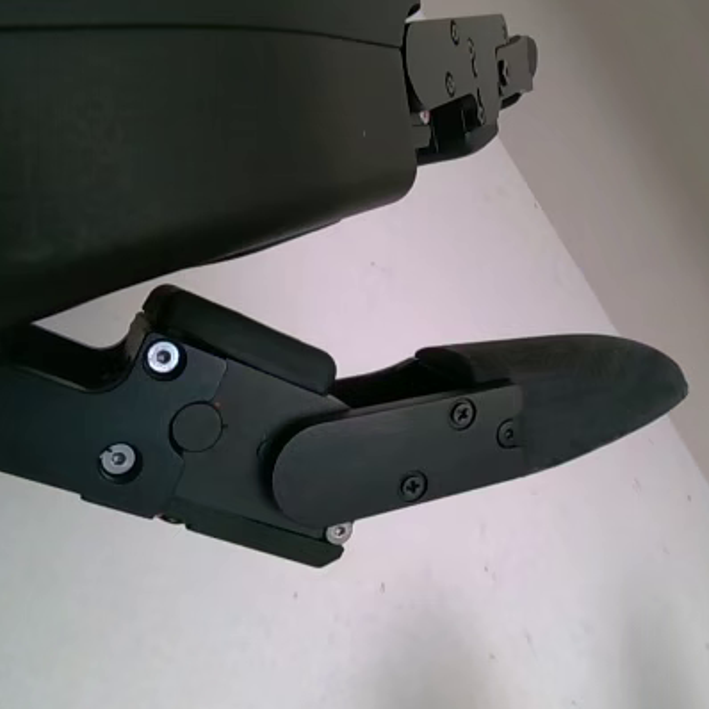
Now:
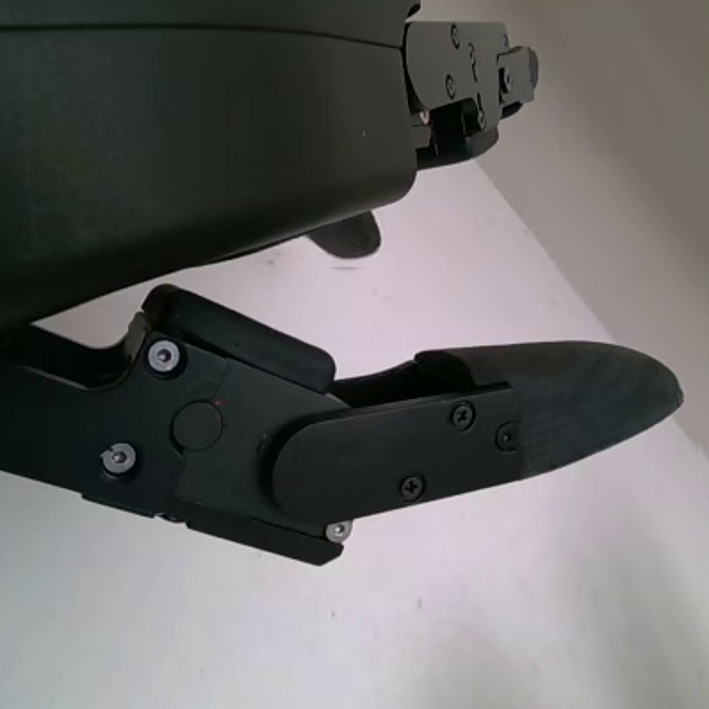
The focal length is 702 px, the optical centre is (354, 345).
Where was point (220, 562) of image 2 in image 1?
[184, 540]
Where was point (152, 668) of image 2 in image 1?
[105, 647]
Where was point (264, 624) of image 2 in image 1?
[224, 604]
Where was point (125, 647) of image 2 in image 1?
[80, 624]
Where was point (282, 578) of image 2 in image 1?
[247, 558]
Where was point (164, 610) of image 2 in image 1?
[123, 587]
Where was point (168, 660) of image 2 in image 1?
[122, 638]
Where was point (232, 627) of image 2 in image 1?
[191, 607]
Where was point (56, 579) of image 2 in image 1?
[14, 553]
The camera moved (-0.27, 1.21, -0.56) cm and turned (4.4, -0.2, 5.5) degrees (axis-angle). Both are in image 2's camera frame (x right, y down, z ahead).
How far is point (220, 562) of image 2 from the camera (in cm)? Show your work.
Same point in image 1: (184, 540)
Lens distortion: small
With the camera's turn undone = (184, 540) rotated by (-4.4, 0.2, -5.5) degrees = (205, 615)
Disparity in y = 615 - 562 = 53 px
Pixels from centre = 615 - 345 = 270 px
Depth = (focal length · move down - pixels from centre · move ahead) / disparity = (702 · 1.21 - 270 · (-0.56)) / 53 = (849.42 - (-151.2)) / 53 = 1000.62 / 53 = 18.9 cm
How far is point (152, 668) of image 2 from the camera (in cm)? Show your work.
Same point in image 1: (105, 647)
Lens distortion: small
With the camera's turn undone = (105, 647) rotated by (-4.4, 0.2, -5.5) degrees = (132, 736)
Disparity in y = 736 - 668 = 68 px
Pixels from centre = 736 - 345 = 391 px
Depth = (focal length · move down - pixels from centre · move ahead) / disparity = (702 · 1.21 - 391 · (-0.56)) / 68 = (849.42 - (-218.96)) / 68 = 1068.38 / 68 = 15.7 cm
